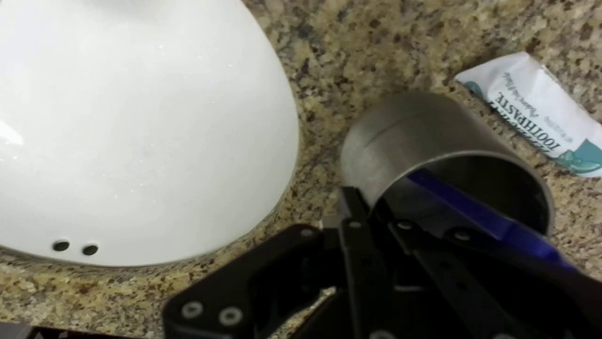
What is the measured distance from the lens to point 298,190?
309 millimetres

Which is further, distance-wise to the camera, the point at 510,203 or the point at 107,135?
the point at 107,135

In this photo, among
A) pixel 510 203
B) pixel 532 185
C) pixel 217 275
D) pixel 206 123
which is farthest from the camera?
pixel 206 123

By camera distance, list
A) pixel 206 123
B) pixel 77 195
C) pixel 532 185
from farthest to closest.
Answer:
pixel 77 195, pixel 206 123, pixel 532 185

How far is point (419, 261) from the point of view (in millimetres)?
101

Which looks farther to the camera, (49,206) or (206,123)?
(49,206)

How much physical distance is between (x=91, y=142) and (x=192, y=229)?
11.9cm

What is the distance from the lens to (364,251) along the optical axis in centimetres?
10.3

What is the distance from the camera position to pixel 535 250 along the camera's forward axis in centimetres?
12.2

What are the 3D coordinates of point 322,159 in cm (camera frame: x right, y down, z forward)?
(1.9, -1.0, 29.3)

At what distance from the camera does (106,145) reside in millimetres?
298

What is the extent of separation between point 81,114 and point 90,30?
0.071m

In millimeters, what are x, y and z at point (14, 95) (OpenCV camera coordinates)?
(-225, -59, 272)

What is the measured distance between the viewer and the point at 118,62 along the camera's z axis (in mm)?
261

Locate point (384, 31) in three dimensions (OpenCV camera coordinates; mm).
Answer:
(58, -98, 241)

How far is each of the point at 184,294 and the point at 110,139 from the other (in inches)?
9.87

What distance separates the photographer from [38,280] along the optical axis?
0.353 meters

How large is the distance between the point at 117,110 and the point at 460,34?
269 millimetres

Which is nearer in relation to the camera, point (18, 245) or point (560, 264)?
point (560, 264)

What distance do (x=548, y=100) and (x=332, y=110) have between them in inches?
6.04

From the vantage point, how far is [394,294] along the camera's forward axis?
0.086 m

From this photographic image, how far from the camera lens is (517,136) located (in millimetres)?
287

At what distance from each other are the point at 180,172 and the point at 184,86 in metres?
0.082
